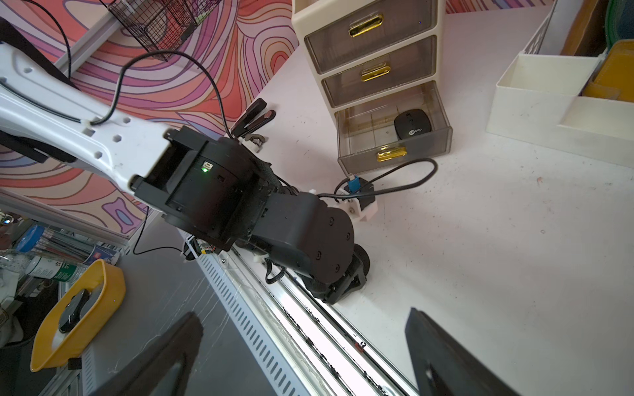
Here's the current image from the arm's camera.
What is the full left/right, up/down, forward/back move of the jaws toward the gold handle @ (x=373, y=22), in meters? Answer: 0.097 right / 0.158 up / 0.344 forward
How far must the arm move sideways so the gripper is aligned with the bottom drawer @ (x=386, y=146), in meters? Answer: 0.140 right
I need the approach-axis distance from the fingertips to the bottom drawer @ (x=386, y=146). [meters] Answer: 0.333
